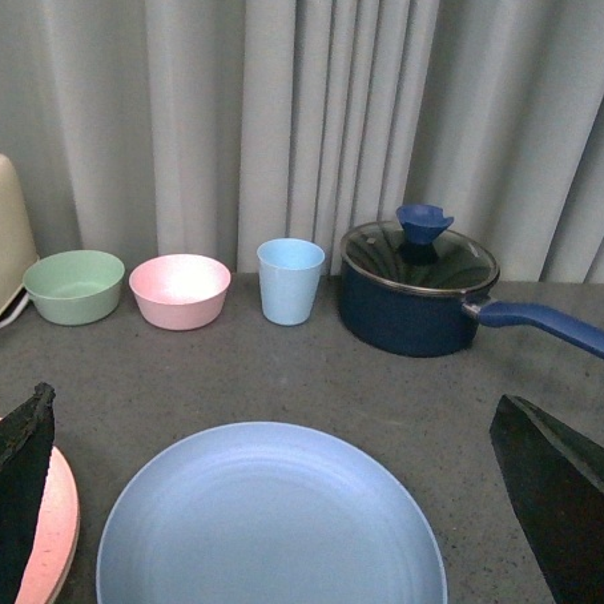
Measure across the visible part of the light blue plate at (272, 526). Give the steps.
Physical size ≈ 21.6 cm
Opposite edges: (111, 512), (422, 512)
Apparent size = 422 − 111 = 311 px
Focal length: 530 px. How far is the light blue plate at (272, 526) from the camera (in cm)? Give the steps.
Distance from the camera = focal length × physical size / apparent size = 530 × 21.6 / 311 = 36.8 cm
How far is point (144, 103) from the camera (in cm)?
63.3
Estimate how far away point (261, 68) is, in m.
0.576
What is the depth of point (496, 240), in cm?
71.7
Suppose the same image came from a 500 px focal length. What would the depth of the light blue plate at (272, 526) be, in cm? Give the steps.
Distance from the camera = focal length × physical size / apparent size = 500 × 21.6 / 311 = 34.7 cm
